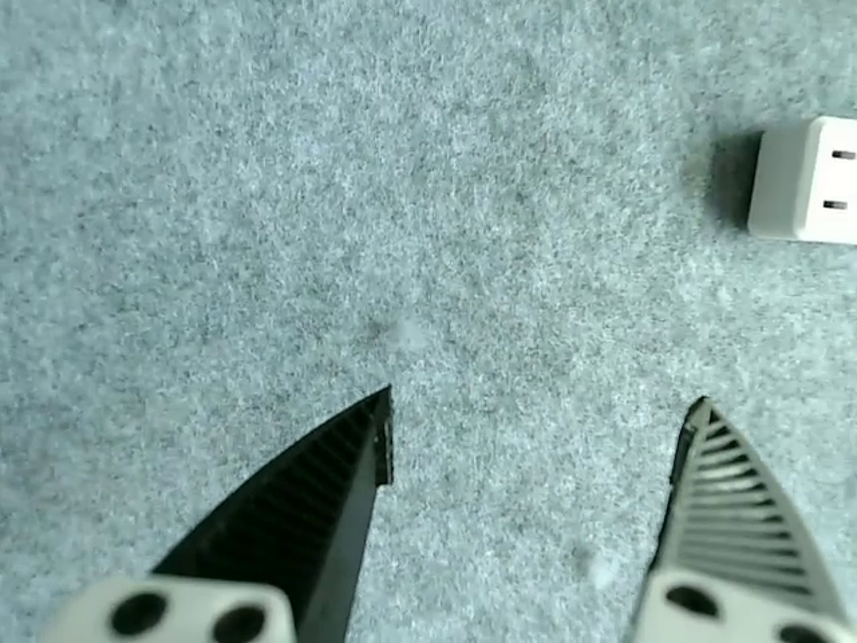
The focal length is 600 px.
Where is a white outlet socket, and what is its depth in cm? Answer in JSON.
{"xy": [806, 181], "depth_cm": 14.5}
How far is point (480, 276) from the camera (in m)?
0.163
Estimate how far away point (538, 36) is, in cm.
15.3
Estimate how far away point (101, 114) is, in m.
0.149
